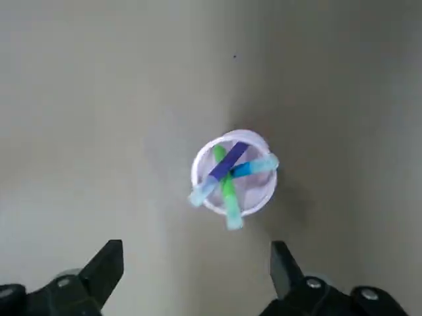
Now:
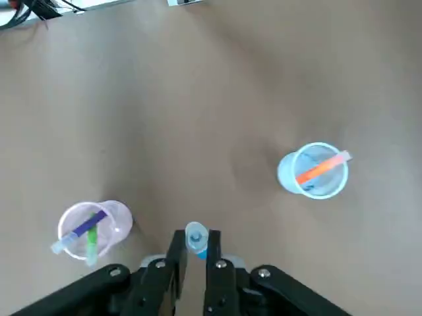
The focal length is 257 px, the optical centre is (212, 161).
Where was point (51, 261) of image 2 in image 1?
[163, 200]
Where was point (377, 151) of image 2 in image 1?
out of view
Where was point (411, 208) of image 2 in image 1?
out of view
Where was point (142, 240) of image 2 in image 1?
[282, 189]
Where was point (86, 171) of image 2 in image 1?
[207, 87]
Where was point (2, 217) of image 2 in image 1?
[103, 142]
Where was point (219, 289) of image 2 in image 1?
on the gripper
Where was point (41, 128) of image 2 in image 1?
[141, 17]
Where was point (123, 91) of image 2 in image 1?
out of view
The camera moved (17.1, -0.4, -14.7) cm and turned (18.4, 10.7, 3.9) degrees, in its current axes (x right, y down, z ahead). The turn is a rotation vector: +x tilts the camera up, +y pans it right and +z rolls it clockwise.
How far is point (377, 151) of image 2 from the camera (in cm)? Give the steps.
Same point in image 1: out of view, so can't triangulate
Depth by eye ≈ 50.4 cm
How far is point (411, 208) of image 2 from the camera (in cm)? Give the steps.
Same point in image 1: out of view, so can't triangulate
Depth by eye ≈ 49.5 cm
